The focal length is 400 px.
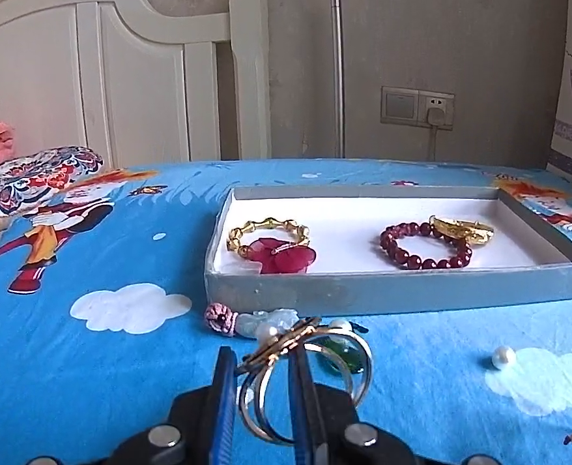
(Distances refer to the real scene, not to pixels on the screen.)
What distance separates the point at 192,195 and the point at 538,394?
0.40m

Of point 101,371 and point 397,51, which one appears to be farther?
point 397,51

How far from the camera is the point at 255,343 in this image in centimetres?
22.3

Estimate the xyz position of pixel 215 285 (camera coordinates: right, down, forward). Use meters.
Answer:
(-0.041, 0.031, 0.232)

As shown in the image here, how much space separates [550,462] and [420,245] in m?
0.22

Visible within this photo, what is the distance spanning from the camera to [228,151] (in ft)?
3.14

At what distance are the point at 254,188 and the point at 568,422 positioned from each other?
32.2cm

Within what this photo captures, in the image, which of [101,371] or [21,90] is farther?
[21,90]

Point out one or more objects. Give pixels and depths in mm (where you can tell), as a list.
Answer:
- gold bracelet (268, 223)
- pink-and-jade charm (258, 319): 227 mm
- loose pearl (501, 357): 193 mm
- white headboard (109, 80): 923 mm
- red bead bracelet (425, 244)
- grey tray (395, 289): 237 mm

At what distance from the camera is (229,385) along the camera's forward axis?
0.310ft

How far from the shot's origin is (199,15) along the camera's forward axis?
34.17 inches

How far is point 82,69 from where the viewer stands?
3.023 ft

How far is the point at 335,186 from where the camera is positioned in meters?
0.39

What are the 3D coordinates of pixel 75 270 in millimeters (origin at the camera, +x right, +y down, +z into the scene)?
(-176, 30, 302)

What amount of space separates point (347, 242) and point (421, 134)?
0.66m

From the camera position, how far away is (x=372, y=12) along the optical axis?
805 millimetres

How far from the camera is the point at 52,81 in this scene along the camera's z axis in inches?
37.32

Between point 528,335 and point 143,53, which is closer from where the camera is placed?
point 528,335
